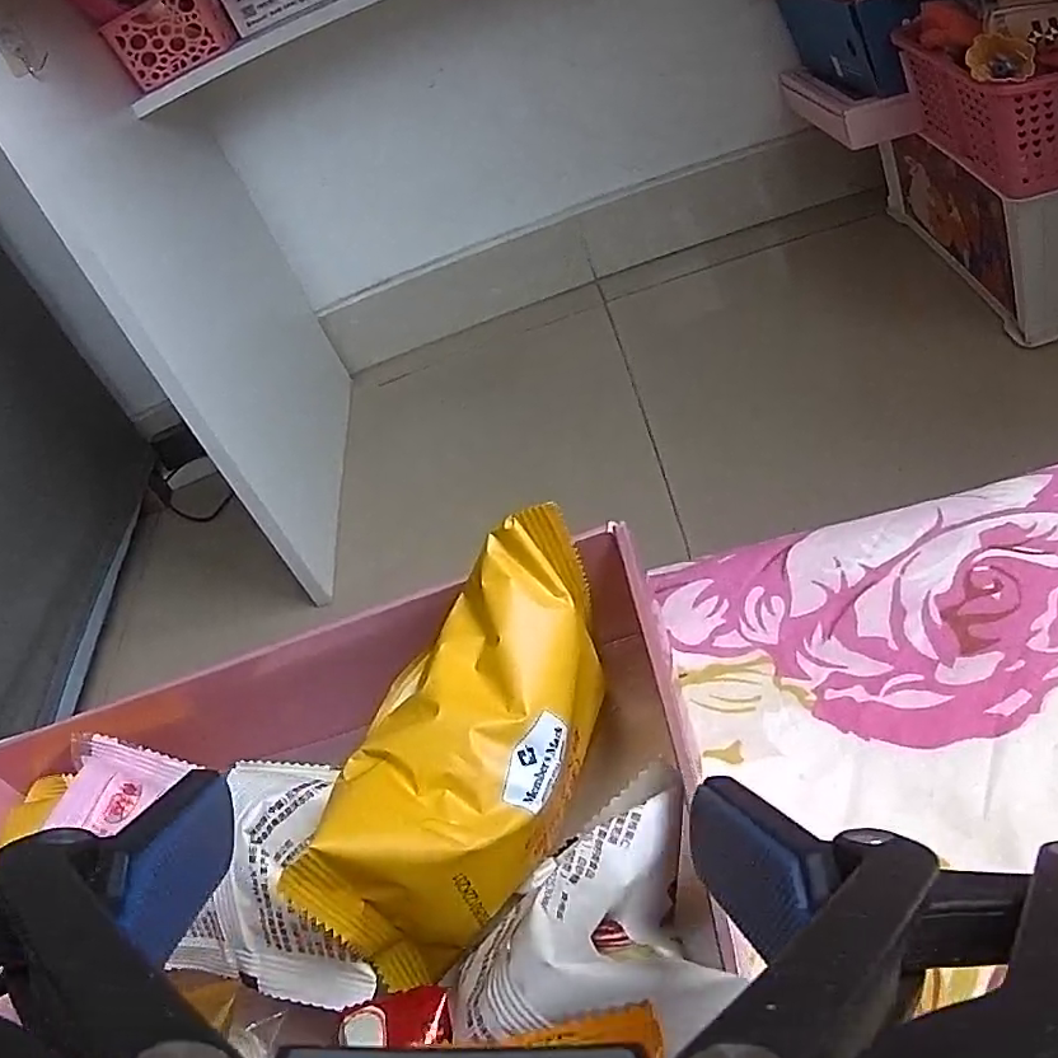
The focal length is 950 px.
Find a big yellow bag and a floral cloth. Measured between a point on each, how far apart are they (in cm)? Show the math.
Big yellow bag: pixel (474, 758), depth ≈ 20.4 cm
Floral cloth: pixel (1033, 684), depth ≈ 21.8 cm
Offset in the image plane ≈ 14.9 cm
Depth offset = 21.8 - 20.4 = 1.4 cm
Total distance = √(offset in the image plane² + depth offset²) = √(14.9² + 1.4²) = 15.0 cm
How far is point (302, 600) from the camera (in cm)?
89.8
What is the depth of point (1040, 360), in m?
0.723
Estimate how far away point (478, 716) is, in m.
0.210
